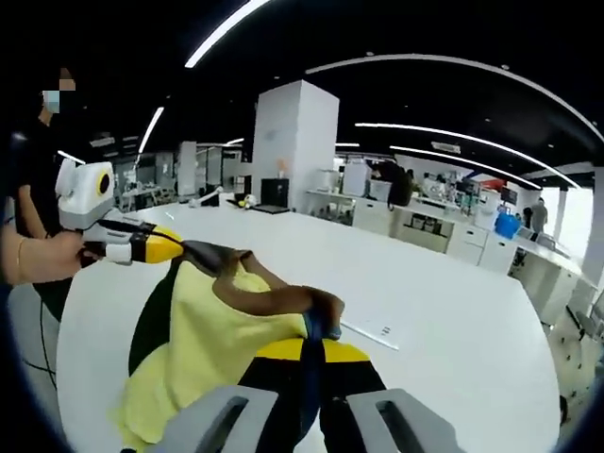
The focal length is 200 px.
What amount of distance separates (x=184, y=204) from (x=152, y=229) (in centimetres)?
149.2

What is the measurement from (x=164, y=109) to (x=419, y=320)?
17.175 ft

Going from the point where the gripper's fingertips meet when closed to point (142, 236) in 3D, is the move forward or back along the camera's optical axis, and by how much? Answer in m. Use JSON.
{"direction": "forward", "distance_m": 0.043}

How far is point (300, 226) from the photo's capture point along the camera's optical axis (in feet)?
3.00

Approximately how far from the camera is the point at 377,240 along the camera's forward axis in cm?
80.0

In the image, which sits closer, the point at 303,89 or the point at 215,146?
the point at 303,89

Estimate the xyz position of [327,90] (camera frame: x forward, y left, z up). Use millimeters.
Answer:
(2755, -329, 2747)

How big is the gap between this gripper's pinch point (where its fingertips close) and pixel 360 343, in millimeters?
214

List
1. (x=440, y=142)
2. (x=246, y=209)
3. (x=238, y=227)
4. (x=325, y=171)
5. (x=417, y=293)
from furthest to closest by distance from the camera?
(x=440, y=142)
(x=325, y=171)
(x=246, y=209)
(x=238, y=227)
(x=417, y=293)

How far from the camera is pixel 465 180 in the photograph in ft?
13.05

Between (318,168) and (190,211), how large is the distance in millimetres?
2360

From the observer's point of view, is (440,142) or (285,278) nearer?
(285,278)

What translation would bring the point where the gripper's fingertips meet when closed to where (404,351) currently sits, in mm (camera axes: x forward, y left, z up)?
(144, -148, -122)

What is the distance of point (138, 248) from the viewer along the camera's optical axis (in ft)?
0.54

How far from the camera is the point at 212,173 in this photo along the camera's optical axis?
560.0cm

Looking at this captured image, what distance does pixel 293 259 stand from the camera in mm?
591

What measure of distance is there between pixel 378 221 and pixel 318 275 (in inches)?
73.19

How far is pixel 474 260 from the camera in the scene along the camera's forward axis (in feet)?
5.03

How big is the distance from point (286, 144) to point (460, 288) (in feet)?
9.52

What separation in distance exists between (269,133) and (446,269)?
3.22 meters

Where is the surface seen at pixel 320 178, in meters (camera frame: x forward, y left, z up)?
(2.753, -0.172, 0.949)

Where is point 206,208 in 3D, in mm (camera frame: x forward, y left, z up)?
(1253, 713, 259)

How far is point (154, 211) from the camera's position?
115.4 centimetres

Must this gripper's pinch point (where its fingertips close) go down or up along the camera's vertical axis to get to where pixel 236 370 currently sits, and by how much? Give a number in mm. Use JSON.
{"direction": "down", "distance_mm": 36}

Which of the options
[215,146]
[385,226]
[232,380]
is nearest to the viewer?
[232,380]

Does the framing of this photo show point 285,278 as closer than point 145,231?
No

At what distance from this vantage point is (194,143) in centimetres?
488.6
